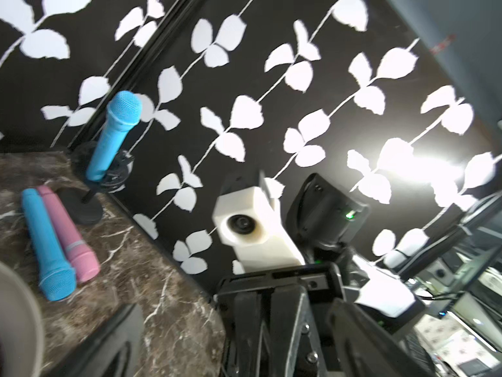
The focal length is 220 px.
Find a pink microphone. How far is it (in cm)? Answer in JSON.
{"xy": [81, 255], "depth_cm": 42.7}
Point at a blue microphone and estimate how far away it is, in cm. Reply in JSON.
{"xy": [124, 110], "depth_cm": 35.3}
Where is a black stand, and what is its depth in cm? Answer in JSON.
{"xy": [83, 206], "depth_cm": 54.6}
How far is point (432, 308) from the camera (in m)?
0.546
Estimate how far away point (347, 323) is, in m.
0.092
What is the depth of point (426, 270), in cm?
69.4
